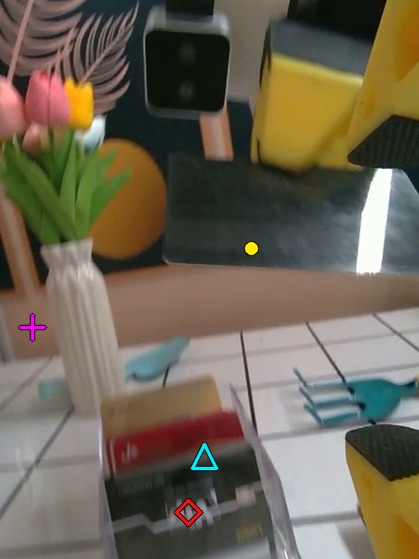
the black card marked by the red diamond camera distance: 23.6 cm
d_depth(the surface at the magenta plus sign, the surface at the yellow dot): 59.6 cm
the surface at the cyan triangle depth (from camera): 25.1 cm
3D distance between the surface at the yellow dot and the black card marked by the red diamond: 18.4 cm
